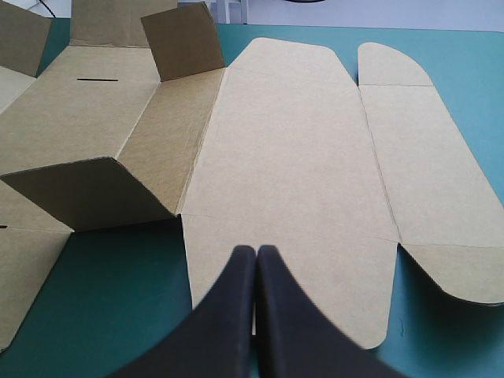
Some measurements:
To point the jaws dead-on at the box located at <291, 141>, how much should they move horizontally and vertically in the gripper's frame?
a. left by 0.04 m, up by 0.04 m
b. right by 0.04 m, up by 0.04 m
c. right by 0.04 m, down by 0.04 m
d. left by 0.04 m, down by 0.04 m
c
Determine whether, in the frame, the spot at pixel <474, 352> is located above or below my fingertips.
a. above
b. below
b
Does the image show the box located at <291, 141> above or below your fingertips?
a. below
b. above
b
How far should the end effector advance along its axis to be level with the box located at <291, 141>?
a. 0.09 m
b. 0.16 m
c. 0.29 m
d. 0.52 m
c
